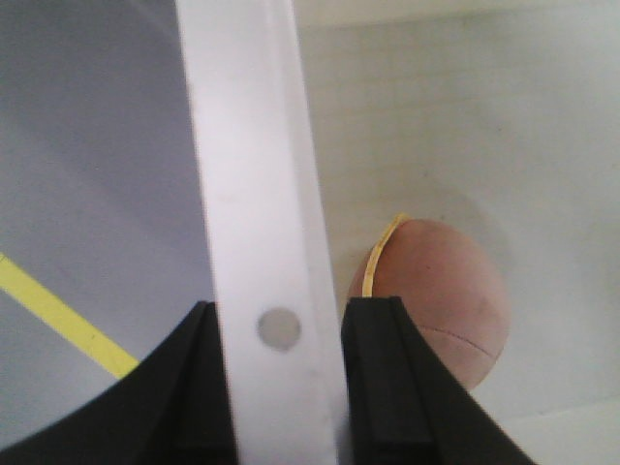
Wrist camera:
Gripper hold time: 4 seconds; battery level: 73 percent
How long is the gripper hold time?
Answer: 4 seconds
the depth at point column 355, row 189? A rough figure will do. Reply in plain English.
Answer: The depth is 30 cm.
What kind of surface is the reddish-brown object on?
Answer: A pale, greyish surface.
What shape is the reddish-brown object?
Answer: It is rounded, like a ball.
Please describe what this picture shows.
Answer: A long, pale bar with a grey spot runs down the middle of the view, with dark gripper fingers at the bottom. To its right is a reddish-brown object with a yellow edge on a pale area. On the left is a darker grey area crossed by a yellow stripe.
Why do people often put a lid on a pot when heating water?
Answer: A lid keeps the heat in, so the water boils sooner.
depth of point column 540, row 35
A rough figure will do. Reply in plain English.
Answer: Roughly 32 cm from the viewpoint.
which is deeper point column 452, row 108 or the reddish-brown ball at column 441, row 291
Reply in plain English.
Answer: That would be point column 452, row 108.
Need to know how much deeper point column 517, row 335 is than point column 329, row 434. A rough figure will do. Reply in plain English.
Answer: It's 24 cm farther away.
